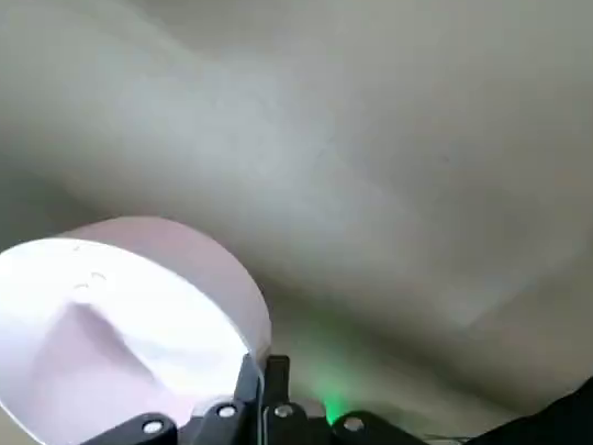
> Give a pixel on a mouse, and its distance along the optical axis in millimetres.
This image doesn't seem to have a mouse in it.
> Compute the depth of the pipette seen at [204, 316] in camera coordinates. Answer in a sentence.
I'd need a view that shows the pipette, and this one doesn't.
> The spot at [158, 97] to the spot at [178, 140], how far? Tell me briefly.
Just about 36 mm.
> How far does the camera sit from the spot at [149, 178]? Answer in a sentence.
The depth is 351 mm.
